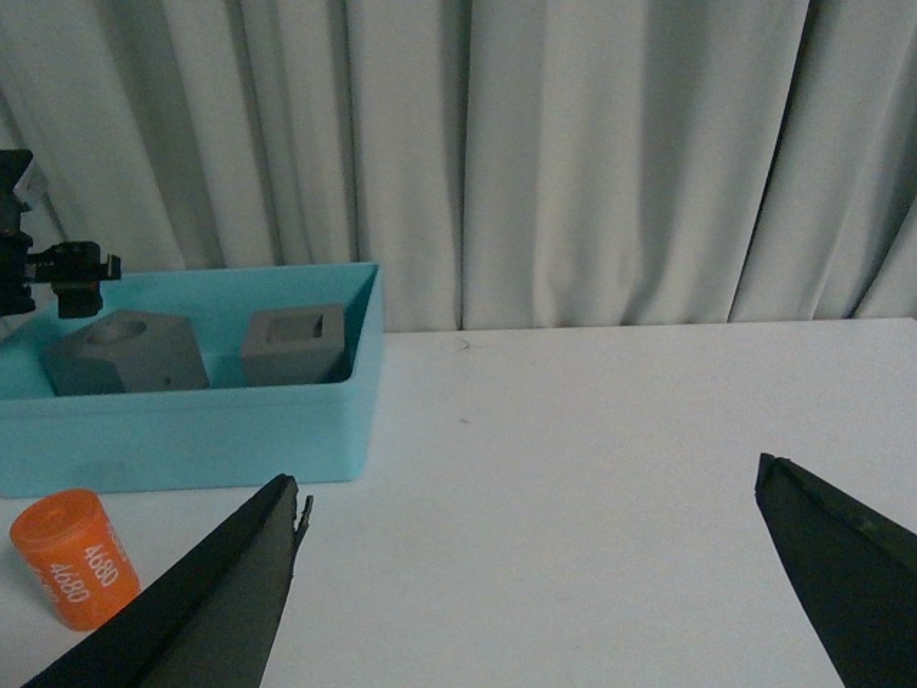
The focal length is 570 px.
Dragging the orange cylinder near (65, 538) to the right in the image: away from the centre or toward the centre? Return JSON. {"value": "toward the centre"}
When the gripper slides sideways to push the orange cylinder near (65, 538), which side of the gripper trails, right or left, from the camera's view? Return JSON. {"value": "right"}
